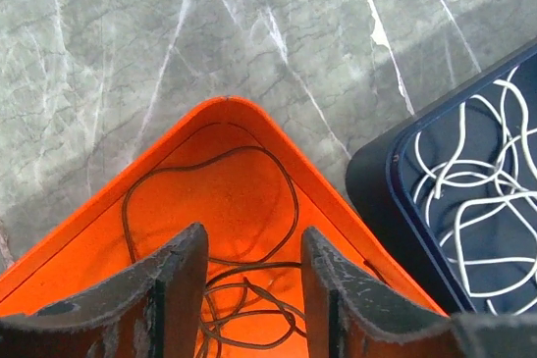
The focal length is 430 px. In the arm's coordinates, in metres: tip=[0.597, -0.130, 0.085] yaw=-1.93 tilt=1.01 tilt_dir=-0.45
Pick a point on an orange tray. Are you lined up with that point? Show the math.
Orange tray: pixel (233, 194)
Spot straight below the gripper: (239, 231)
Error right in the image ≈ -0.004 m
Error up in the image ≈ 0.019 m
Image right, in the arm's axes = (cos(yaw), sin(yaw)) = (cos(-1.93), sin(-1.93)) = (-0.352, -0.936)
Image up, in the arm's axes = (-sin(yaw), cos(yaw)) = (0.936, -0.352)
Move = error right * image right + error up * image up = -0.004 * (-0.352, -0.936) + 0.019 * (0.936, -0.352) = (0.019, -0.003) m
Target = tip + move = (0.597, -0.130) + (0.019, -0.003) = (0.616, -0.133) m
Length of the move = sqrt(0.019^2 + (-0.003)^2) = 0.019 m
Lined up (within 0.02 m)? 0.019 < 0.02, so yes
